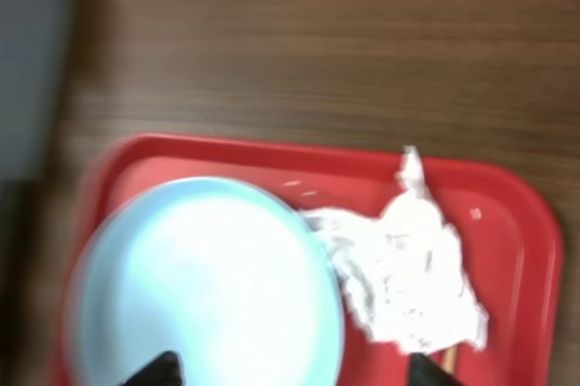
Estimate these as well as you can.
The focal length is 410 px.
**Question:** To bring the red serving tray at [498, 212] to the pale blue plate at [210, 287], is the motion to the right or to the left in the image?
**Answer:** Left.

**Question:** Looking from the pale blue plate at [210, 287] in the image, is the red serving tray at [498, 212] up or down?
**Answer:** Up.

